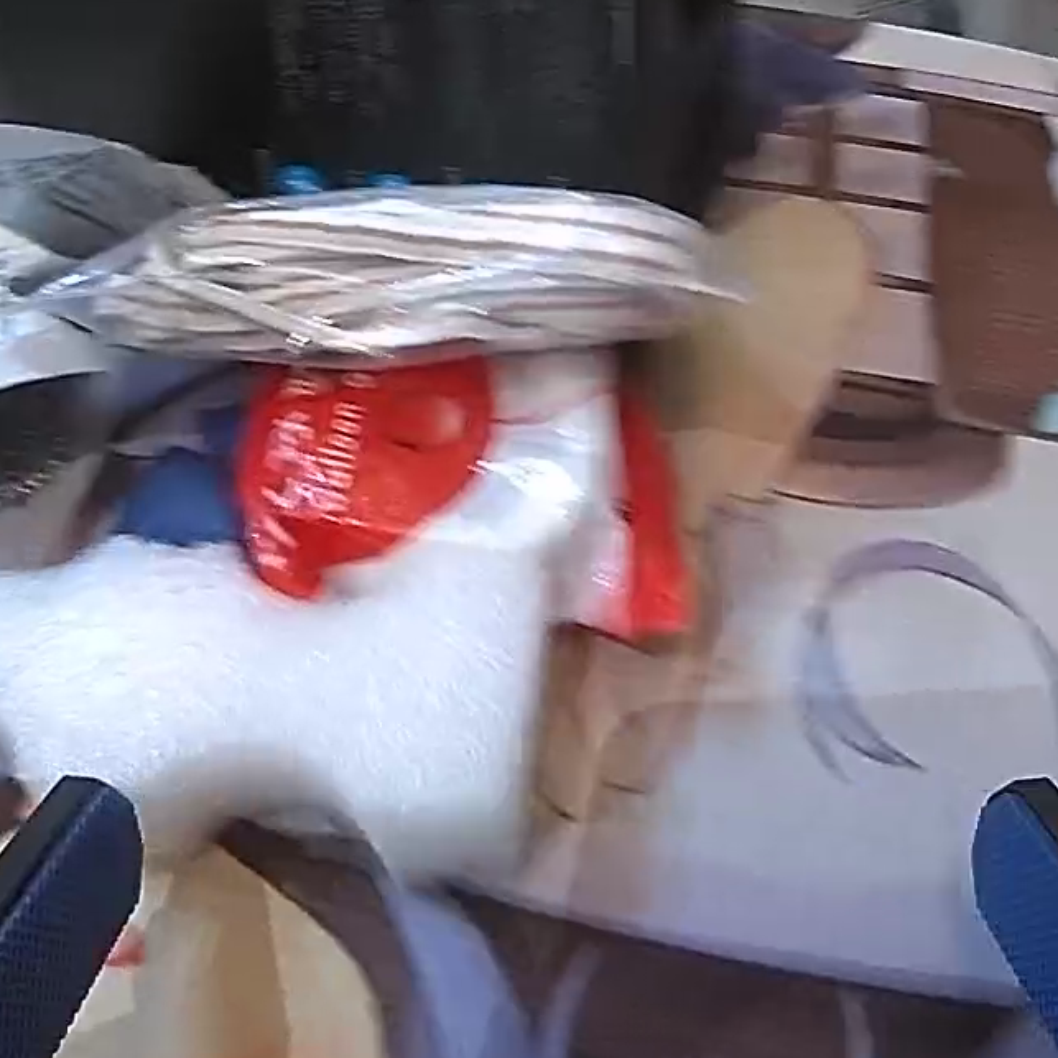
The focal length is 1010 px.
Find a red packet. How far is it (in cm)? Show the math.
Pixel: (367, 464)
Edge pixels: (236, 492), (480, 468)
Apparent size = sqrt((480 - 236)^2 + (492 - 468)^2) = 245 px
True size: about 3.6 cm
Distance = focal length * true size / apparent size = 1010 * 3.6 / 245 = 14.8 cm
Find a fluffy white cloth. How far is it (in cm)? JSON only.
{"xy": [252, 670], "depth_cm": 12.7}
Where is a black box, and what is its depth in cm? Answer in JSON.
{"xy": [351, 61], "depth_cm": 17.2}
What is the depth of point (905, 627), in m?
0.15
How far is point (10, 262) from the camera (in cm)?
19.6
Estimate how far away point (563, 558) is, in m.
0.13
